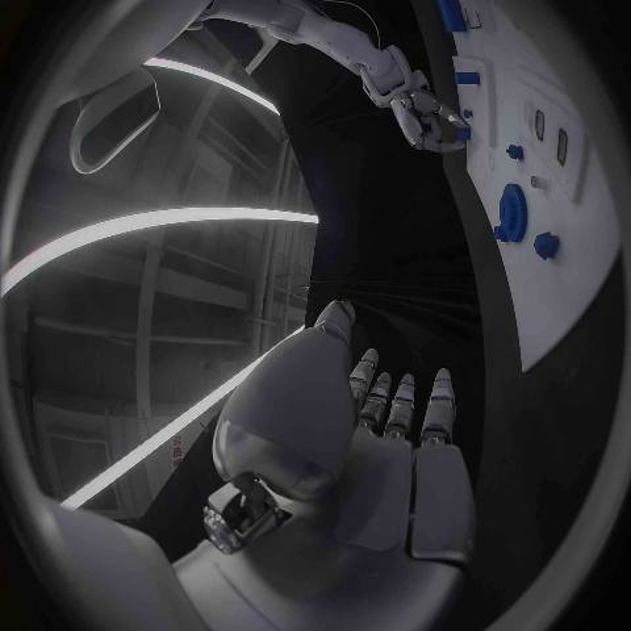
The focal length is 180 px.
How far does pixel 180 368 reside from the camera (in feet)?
6.321

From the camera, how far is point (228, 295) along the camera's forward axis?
217.6 cm

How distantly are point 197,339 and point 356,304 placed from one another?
1977mm

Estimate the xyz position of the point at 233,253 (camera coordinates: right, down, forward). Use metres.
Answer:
(-1.248, -0.734, 2.377)

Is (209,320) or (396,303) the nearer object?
(396,303)

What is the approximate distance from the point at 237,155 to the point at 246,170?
0.300 meters

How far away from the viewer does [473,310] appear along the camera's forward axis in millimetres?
716

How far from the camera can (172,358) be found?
6.044ft

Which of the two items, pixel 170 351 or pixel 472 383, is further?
pixel 170 351

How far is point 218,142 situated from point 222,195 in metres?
0.776

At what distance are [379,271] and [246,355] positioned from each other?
2.247 metres

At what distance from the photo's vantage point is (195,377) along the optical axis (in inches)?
82.32

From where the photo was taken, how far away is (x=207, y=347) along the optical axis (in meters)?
2.224

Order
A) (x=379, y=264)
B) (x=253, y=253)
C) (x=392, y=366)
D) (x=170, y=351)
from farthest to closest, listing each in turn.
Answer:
(x=253, y=253), (x=170, y=351), (x=379, y=264), (x=392, y=366)

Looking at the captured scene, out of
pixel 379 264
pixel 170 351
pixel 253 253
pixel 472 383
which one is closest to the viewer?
pixel 472 383

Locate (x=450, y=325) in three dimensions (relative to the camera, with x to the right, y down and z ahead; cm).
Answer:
(66.4, 3.8, 75.9)

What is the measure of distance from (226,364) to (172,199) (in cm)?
187.9

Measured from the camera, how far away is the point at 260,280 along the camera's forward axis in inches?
92.81

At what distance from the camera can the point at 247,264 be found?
2.557m

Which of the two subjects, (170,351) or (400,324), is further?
(170,351)

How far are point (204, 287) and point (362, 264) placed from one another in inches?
72.24

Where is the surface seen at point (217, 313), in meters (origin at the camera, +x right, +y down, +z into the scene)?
(-1.427, -0.026, 2.286)

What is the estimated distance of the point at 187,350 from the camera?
2.004 m
